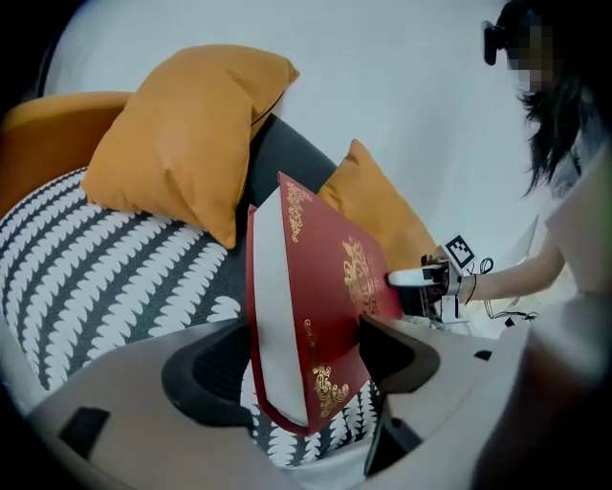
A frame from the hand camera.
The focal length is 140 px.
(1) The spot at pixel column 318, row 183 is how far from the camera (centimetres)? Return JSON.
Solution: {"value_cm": 40.4}
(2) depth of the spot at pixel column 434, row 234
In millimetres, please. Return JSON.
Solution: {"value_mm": 603}
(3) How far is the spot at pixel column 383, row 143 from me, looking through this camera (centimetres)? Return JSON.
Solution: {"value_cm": 39.3}
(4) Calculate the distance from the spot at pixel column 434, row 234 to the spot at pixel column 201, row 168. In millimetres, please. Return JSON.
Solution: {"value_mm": 929}
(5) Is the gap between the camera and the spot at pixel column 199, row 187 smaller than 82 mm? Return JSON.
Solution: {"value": false}
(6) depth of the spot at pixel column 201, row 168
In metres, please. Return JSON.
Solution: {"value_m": 0.165}
